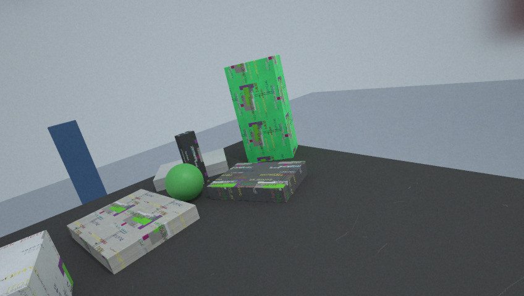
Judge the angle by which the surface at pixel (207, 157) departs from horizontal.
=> 0°.
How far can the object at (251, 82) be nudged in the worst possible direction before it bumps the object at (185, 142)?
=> 3.8 inches.
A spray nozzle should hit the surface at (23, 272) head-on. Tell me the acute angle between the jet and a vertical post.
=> 0°.
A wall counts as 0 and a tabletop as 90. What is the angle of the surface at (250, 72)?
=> 0°.
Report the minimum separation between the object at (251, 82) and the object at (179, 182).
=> 4.9 inches.
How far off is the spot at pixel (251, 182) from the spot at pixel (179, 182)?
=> 4.8 inches.
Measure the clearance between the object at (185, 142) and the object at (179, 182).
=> 0.3 inches.
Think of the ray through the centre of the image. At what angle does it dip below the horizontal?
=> 17°.
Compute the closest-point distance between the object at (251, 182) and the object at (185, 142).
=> 2.2 inches.
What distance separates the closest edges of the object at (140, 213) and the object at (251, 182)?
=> 2.0 inches.
